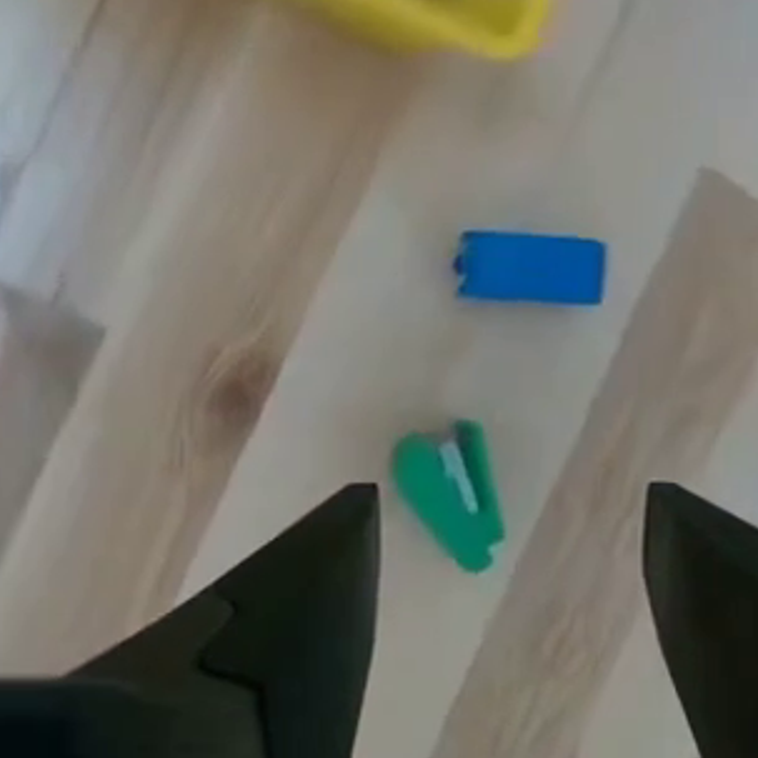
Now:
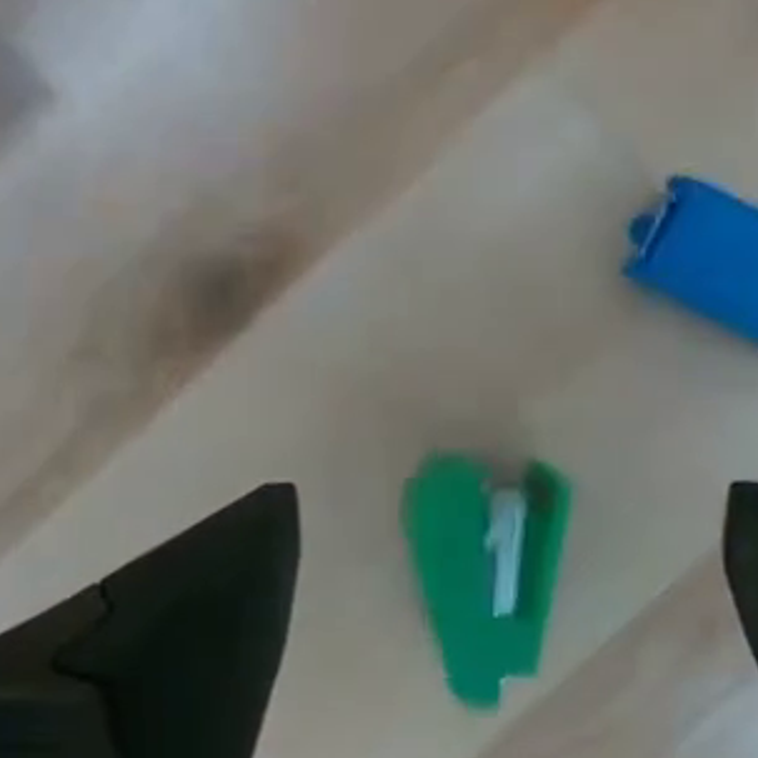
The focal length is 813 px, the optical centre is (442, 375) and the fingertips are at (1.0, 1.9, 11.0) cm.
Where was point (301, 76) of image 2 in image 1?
[236, 261]
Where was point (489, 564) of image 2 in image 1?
[453, 487]
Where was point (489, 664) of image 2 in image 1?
[476, 544]
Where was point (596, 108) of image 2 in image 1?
[405, 208]
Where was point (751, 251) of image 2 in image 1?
[521, 259]
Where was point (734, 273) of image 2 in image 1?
[517, 274]
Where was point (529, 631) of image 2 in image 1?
[491, 516]
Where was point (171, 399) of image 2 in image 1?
[233, 469]
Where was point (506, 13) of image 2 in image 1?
[335, 177]
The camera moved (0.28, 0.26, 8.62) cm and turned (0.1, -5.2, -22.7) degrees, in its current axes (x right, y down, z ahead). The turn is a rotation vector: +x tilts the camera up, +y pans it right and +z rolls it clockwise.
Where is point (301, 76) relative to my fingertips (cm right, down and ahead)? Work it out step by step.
In image 1: (236, 261)
Lens distortion: small
Without the rotation = (236, 261) rotated by (-0.1, 5.2, 22.7) degrees = (369, 209)
Shift in y = 209 - 76 = 133 px
Pixels from centre = 209 - 375 = -166 px
Depth = (focal length * move down - pixels from centre * move ahead) / shift = (813 * 0.26 - (-166) * 8.62) / 133 = (211.38 - (-1430.92)) / 133 = 1642.3 / 133 = 12.3 cm
Right of the camera = (x - centre x) * depth / focal length = (301 - 442) * 12.3 / 813 = -2.1 cm
Down from the camera = (y - centre y) * depth / focal length = (76 - 375) * 12.3 / 813 = -4.5 cm
Offset = (right, down, depth) - fingertips = (-2.1, -4.5, 12.3) - (1.0, 1.9, 11.0) = (-3.1, -6.4, 1.3) cm
Would closing now pinch that exact spot? no
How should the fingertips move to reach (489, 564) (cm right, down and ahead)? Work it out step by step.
In image 1: (453, 487)
Lens distortion: small
Without the rotation = (453, 487) rotated by (-0.1, 5.2, 22.7) degrees = (481, 499)
Shift in y = 499 - 564 = -65 px
Pixels from centre = 499 - 375 = 124 px
Depth = (focal length * move down - pixels from centre * move ahead) / shift = (813 * 0.26 - 124 * 8.62) / (-65) = (211.38 - 1068.88) / (-65) = -857.5 / (-65) = 13.2 cm
Right of the camera = (x - centre x) * depth / focal length = (489 - 442) * 13.2 / 813 = 0.8 cm
Down from the camera = (y - centre y) * depth / focal length = (564 - 375) * 13.2 / 813 = 3.1 cm
Offset = (right, down, depth) - fingertips = (0.8, 3.1, 13.2) - (1.0, 1.9, 11.0) = (-0.2, 1.2, 2.2) cm
Would closing now pinch that exact spot? no
